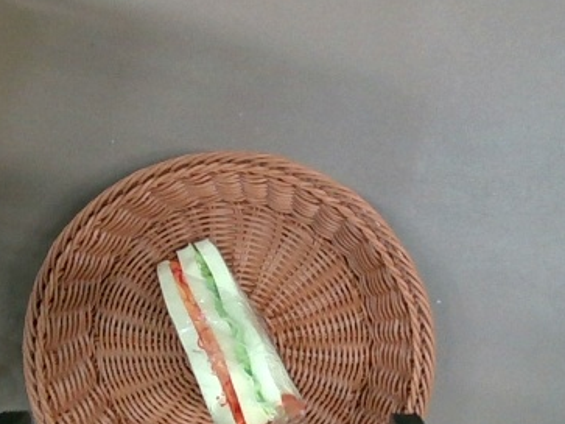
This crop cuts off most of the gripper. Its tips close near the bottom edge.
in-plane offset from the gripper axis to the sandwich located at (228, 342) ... 8 millimetres left, then 59 millimetres down
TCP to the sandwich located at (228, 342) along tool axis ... 221 millimetres
